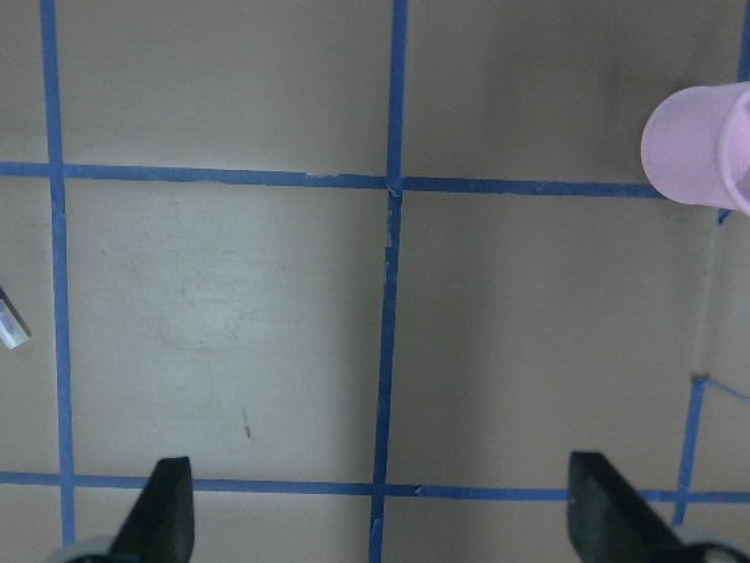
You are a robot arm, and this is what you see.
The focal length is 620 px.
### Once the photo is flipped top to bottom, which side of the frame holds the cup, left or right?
right

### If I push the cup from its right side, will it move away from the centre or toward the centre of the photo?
toward the centre

